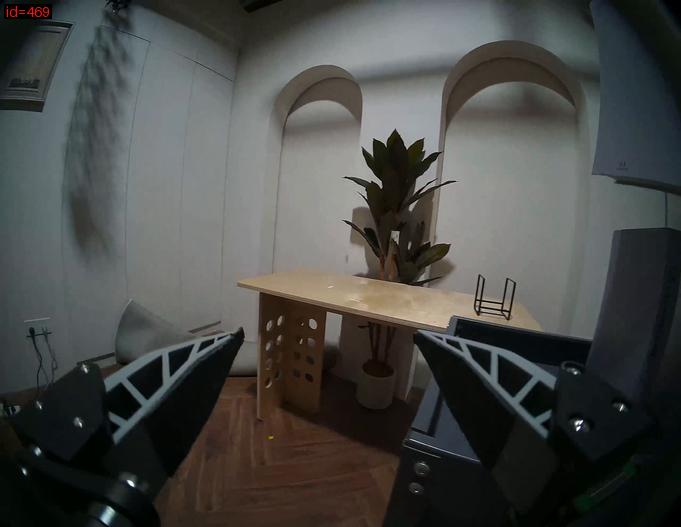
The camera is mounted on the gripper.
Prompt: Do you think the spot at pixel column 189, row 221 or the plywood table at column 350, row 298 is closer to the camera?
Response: the plywood table at column 350, row 298

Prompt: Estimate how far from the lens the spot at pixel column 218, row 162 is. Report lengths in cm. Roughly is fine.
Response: approx. 207 centimetres

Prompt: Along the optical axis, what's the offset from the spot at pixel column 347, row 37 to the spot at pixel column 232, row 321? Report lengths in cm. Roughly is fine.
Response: approx. 70 centimetres

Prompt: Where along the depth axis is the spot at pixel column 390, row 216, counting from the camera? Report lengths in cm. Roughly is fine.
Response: approx. 128 centimetres

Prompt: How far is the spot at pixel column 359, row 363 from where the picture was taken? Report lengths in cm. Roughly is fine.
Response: approx. 167 centimetres

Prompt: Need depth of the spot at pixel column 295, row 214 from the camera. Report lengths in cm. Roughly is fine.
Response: approx. 209 centimetres

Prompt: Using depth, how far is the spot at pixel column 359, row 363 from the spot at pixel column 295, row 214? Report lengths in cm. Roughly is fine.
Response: approx. 124 centimetres

